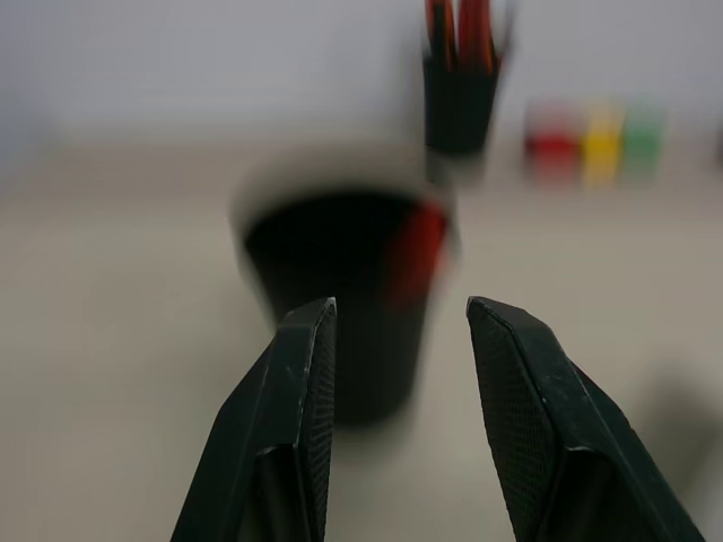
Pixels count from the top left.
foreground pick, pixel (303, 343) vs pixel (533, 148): pixel (303, 343)
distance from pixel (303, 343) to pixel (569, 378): 4 centimetres
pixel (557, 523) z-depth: 6 centimetres
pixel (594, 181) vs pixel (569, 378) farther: pixel (594, 181)
